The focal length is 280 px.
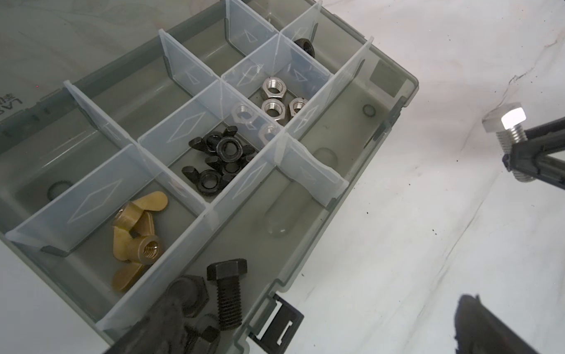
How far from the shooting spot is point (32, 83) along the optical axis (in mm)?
253

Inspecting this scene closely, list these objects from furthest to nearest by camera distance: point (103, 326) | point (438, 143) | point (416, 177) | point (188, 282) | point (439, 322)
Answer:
point (438, 143) > point (416, 177) > point (439, 322) > point (188, 282) > point (103, 326)

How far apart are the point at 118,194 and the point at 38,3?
21.4 cm

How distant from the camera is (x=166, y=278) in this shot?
0.647ft

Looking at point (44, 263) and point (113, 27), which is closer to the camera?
point (44, 263)

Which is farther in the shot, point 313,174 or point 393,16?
point 393,16

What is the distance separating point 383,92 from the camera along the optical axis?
0.978 feet

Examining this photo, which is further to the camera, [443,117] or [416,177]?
[443,117]

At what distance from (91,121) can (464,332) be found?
27.3cm

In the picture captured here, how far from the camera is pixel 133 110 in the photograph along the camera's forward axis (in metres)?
0.26

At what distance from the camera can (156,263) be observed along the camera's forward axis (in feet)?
0.54

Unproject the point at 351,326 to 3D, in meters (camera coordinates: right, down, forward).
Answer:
(0.055, 0.108, 0.221)

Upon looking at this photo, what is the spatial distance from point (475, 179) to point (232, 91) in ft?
0.89

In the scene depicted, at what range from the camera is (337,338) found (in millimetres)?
217

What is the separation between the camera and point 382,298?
0.23 m

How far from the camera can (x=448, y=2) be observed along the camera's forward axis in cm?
41.3

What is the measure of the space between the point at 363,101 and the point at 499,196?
183 mm

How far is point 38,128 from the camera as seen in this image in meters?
0.21

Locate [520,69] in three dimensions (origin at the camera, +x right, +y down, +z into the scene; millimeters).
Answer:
(373, -156, 377)

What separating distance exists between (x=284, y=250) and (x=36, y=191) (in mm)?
183

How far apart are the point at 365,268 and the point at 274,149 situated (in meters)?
0.12

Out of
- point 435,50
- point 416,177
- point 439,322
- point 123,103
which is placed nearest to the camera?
point 439,322

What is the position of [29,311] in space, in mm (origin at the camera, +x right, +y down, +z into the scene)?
(-155, 77, 204)
